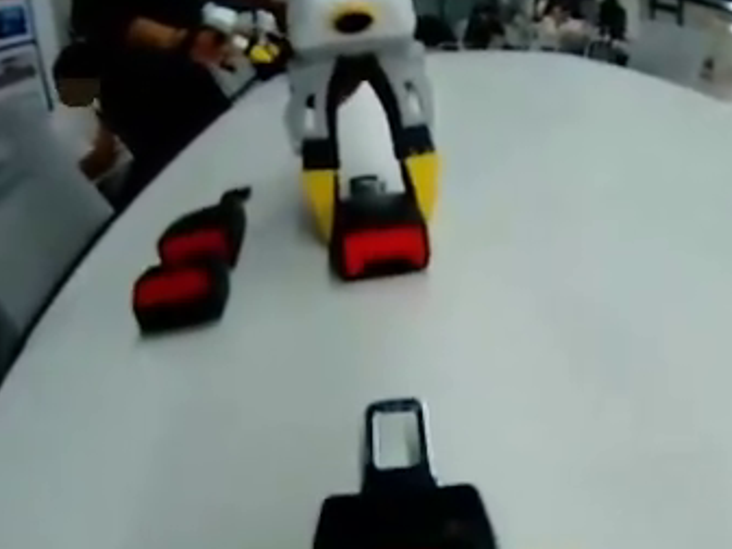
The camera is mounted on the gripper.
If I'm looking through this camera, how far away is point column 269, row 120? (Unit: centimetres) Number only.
71.4
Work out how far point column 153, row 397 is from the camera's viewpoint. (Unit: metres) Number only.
0.196
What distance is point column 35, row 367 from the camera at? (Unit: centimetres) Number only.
23.6
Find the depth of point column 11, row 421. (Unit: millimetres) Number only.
196
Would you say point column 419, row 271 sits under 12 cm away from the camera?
no
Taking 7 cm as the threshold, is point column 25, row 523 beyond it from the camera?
yes
